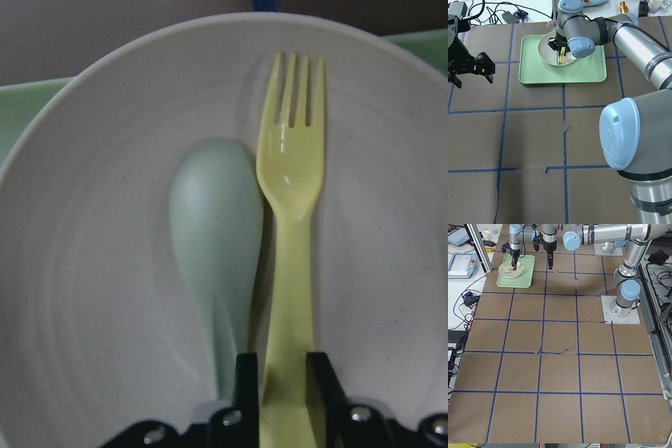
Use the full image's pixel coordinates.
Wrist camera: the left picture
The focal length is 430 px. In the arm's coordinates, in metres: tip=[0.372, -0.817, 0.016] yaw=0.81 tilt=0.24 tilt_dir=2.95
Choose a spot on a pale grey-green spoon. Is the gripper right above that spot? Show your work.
Pale grey-green spoon: pixel (214, 234)
Spot straight below the gripper: (281, 381)
Error right in the image ≈ -0.021 m
Error up in the image ≈ 0.053 m
Image right, in the arm's axes = (cos(yaw), sin(yaw)) = (cos(0.81), sin(0.81)) = (0.689, 0.724)
Image up, in the arm's axes = (-sin(yaw), cos(yaw)) = (-0.724, 0.689)
Move = error right × image right + error up × image up = -0.021 × (0.689, 0.724) + 0.053 × (-0.724, 0.689) = (-0.053, 0.021) m
Target = tip + move = (0.372, -0.817) + (-0.053, 0.021) = (0.319, -0.796) m
Length of the move = √((-0.053)² + 0.021²) = 0.057 m
Lined up (within 0.02 m)? 0.057 ≥ 0.02, so no
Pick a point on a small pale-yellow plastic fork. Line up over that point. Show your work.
Small pale-yellow plastic fork: pixel (290, 186)
Spot straight below the gripper: (281, 381)
Error right in the image ≈ 0.006 m
Error up in the image ≈ 0.071 m
Image right, in the arm's axes = (cos(yaw), sin(yaw)) = (cos(0.81), sin(0.81)) = (0.689, 0.724)
Image up, in the arm's axes = (-sin(yaw), cos(yaw)) = (-0.724, 0.689)
Move = error right × image right + error up × image up = 0.006 × (0.689, 0.724) + 0.071 × (-0.724, 0.689) = (-0.047, 0.053) m
Target = tip + move = (0.372, -0.817) + (-0.047, 0.053) = (0.325, -0.764) m
Length of the move = √((-0.047)² + 0.053²) = 0.071 m
Already lined up (within 0.02 m)? 0.071 ≥ 0.02, so no
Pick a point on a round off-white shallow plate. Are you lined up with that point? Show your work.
Round off-white shallow plate: pixel (415, 279)
Spot straight below the gripper: (281, 381)
Error right in the image ≈ 0.050 m
Error up in the image ≈ 0.036 m
Image right, in the arm's axes = (cos(yaw), sin(yaw)) = (cos(0.81), sin(0.81)) = (0.689, 0.724)
Image up, in the arm's axes = (-sin(yaw), cos(yaw)) = (-0.724, 0.689)
Move = error right × image right + error up × image up = 0.050 × (0.689, 0.724) + 0.036 × (-0.724, 0.689) = (0.008, 0.061) m
Target = tip + move = (0.372, -0.817) + (0.008, 0.061) = (0.380, -0.756) m
Length of the move = √(0.008² + 0.061²) = 0.062 m
Lined up (within 0.02 m)? 0.062 ≥ 0.02, so no
